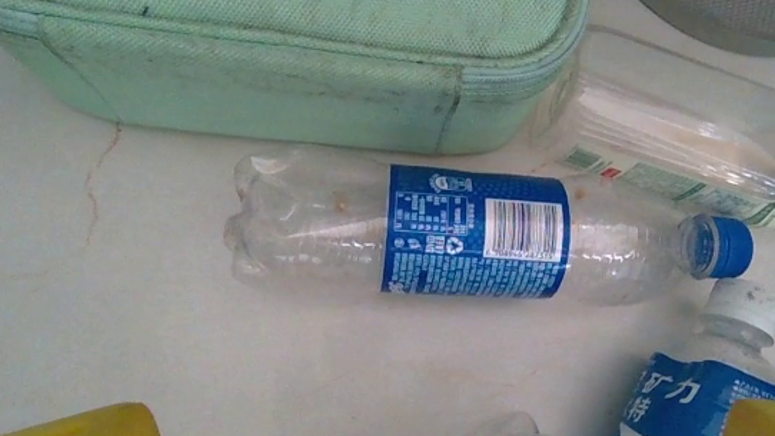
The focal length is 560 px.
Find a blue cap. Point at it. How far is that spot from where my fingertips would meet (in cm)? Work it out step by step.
Where the fingertips would meet: pixel (439, 431), depth ≈ 9.4 cm
Blue cap: pixel (722, 240), depth ≈ 25.8 cm
Ahead = object depth − fingertip depth = 25.8 − 9.4 = 16.4 cm
Right of the fingertips ≈ 13.4 cm
Down from the fingertips ≈ -2.6 cm
Total distance = √(ahead² + right² + down²) = √(16.4² + 13.4² + (-2.6)²) = 21.3 cm
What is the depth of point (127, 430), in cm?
8.6
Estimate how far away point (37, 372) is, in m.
0.249
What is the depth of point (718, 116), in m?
0.256
